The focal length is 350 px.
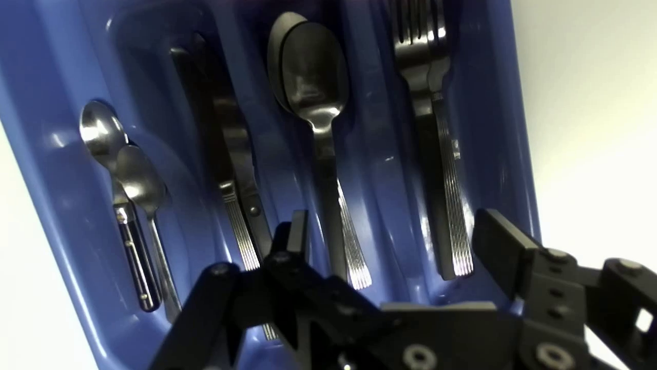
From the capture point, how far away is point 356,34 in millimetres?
194

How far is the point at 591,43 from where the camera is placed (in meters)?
0.219

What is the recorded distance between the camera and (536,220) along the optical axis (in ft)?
0.610

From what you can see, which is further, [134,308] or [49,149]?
[134,308]

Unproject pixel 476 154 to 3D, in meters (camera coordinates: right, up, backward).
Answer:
(0.090, 0.017, -0.208)

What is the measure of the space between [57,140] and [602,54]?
0.337m

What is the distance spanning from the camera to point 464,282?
23.1 cm

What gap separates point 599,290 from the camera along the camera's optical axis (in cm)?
11.2

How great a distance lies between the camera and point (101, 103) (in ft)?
0.695

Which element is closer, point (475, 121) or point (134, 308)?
point (475, 121)

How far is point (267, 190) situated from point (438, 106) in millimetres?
117

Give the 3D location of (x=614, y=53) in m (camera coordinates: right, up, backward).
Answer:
(0.181, 0.082, -0.219)

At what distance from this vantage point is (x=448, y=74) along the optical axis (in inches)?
8.17

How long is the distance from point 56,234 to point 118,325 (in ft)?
0.229

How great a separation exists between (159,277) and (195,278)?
0.091 feet

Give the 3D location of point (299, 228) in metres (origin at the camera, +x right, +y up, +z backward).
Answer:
(-0.010, -0.018, -0.142)

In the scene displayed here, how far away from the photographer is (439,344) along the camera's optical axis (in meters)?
0.077

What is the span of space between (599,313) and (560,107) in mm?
160

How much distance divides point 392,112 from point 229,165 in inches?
4.18

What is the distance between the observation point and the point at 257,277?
11.6cm
